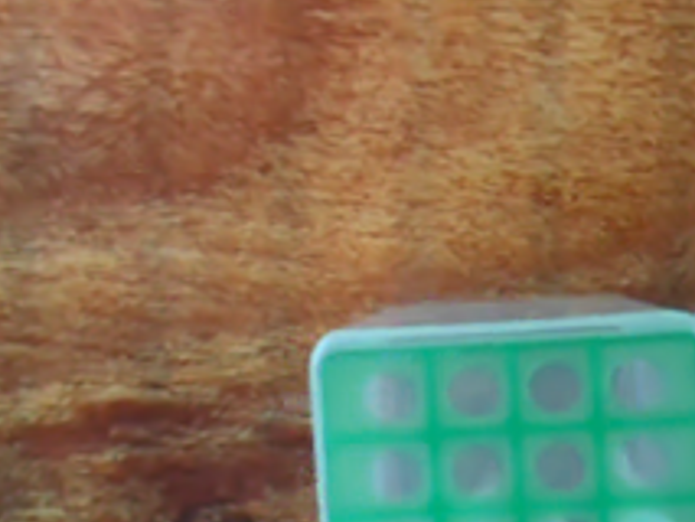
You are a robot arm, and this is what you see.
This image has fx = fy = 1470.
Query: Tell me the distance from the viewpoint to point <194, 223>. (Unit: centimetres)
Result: 45.8 cm from the camera.
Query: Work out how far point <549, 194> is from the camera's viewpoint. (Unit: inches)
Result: I'd say 17.6 in.
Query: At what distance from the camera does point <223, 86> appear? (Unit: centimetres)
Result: Point <223, 86> sits about 45.5 cm away.
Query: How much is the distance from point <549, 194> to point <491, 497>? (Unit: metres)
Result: Just about 0.150 m.
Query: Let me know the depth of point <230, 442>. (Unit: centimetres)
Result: About 46.1 cm from the camera.
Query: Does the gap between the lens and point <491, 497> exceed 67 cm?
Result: no
